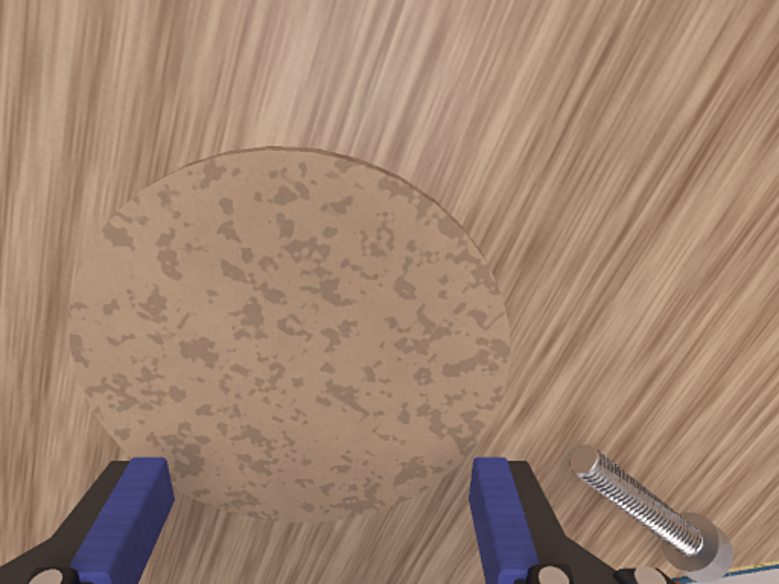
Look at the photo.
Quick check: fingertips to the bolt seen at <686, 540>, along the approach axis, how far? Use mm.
Approx. 8 mm.

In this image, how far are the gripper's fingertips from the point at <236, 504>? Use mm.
About 36 mm.

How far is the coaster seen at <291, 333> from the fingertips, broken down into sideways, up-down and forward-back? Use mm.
Travel 6 mm to the left, 26 mm up and 15 mm forward.

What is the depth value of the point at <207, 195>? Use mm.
97 mm from the camera.

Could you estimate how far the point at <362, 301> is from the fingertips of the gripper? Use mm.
It's 38 mm.

